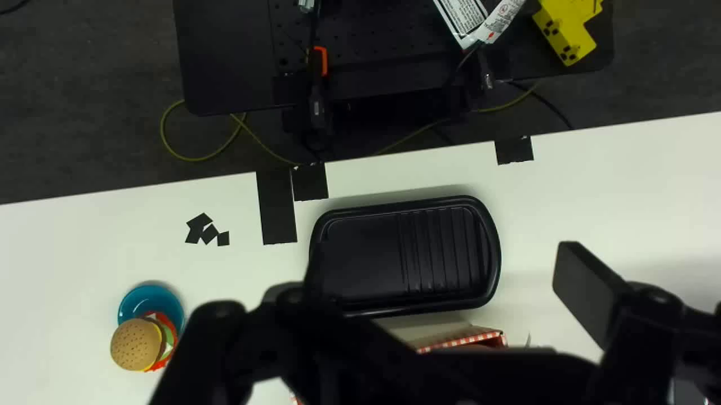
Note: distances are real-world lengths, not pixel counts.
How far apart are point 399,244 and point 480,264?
115 mm

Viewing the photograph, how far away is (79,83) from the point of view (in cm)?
144.6

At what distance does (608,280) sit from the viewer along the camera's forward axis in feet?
0.413

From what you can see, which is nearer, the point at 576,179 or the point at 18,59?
the point at 576,179

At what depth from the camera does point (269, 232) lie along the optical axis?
0.598 metres

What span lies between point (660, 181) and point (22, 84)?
187.6 cm

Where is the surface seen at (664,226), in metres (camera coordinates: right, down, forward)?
(0.417, 0.032, 0.569)

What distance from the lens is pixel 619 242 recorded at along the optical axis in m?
0.573

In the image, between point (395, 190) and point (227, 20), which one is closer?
point (395, 190)

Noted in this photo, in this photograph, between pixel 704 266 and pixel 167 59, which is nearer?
pixel 704 266

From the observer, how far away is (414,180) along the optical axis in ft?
1.915

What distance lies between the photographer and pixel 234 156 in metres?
1.414

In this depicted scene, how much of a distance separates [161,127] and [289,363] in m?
1.505

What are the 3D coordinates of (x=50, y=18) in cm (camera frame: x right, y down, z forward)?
(-108.7, -64.9, 144.4)

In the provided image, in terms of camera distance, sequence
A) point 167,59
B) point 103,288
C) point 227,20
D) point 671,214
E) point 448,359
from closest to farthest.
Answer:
1. point 448,359
2. point 671,214
3. point 103,288
4. point 227,20
5. point 167,59

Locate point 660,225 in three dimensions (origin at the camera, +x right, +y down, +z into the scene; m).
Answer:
(0.411, 0.029, 0.569)

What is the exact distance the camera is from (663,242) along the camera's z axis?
57.0 centimetres

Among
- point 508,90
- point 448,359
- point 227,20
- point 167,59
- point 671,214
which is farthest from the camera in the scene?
point 167,59

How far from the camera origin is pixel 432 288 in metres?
0.583

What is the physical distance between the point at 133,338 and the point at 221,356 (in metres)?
0.553

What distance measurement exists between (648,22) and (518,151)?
116.2cm

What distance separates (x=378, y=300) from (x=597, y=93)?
1175 millimetres

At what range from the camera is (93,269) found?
0.614 meters
